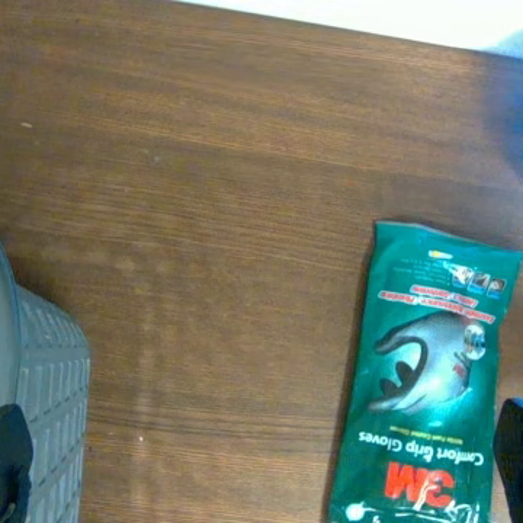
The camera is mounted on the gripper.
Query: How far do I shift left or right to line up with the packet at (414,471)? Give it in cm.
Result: right: 13.0
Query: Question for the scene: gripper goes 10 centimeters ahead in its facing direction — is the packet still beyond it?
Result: yes
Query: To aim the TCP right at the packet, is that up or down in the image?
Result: down
